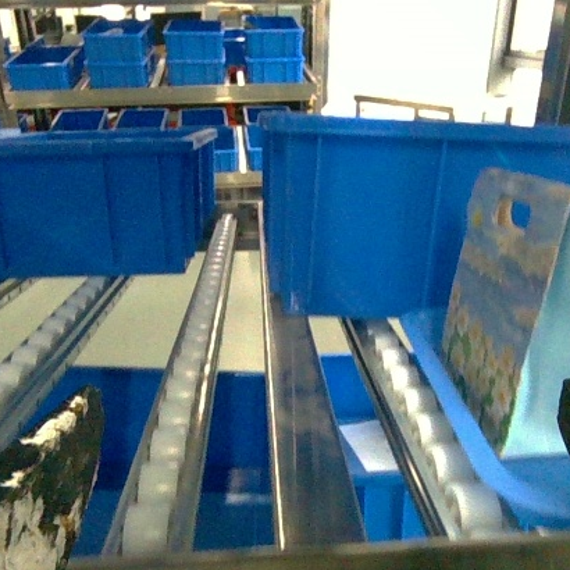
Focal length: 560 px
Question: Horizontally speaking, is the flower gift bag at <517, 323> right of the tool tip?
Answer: Yes

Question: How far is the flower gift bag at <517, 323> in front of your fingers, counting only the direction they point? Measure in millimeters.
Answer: 173 mm

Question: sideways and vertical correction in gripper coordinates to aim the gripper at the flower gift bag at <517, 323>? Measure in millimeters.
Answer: Right: 117 mm, down: 108 mm

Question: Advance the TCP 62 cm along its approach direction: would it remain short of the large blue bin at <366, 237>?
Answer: No

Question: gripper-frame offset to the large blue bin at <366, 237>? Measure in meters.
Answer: Right: 0.057 m, down: 0.141 m, forward: 0.343 m

